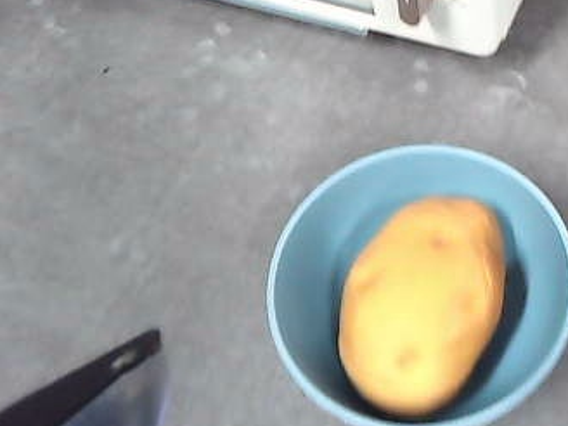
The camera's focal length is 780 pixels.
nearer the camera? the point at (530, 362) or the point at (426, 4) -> point at (530, 362)
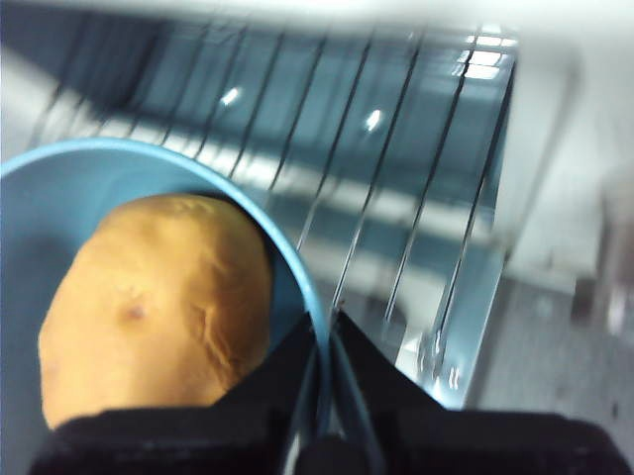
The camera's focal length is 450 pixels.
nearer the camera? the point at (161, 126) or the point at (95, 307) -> point at (95, 307)
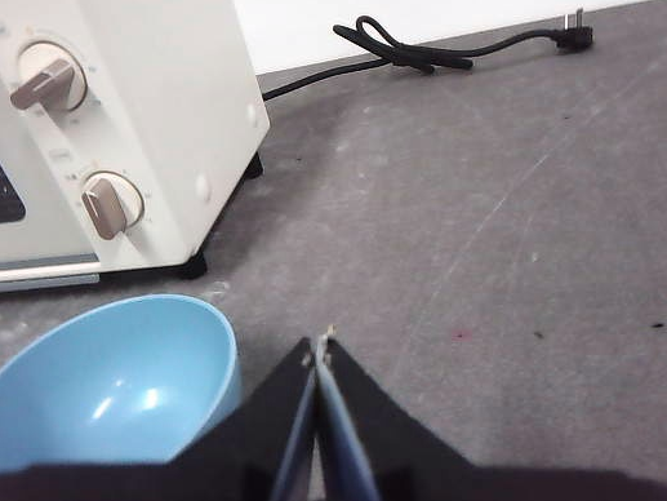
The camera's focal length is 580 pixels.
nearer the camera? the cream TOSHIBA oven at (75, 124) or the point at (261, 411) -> point at (261, 411)
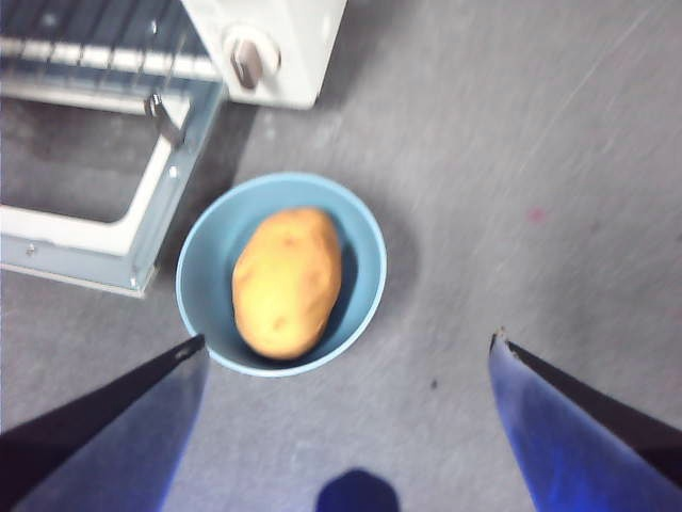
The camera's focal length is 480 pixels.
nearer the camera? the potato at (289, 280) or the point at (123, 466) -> point at (123, 466)
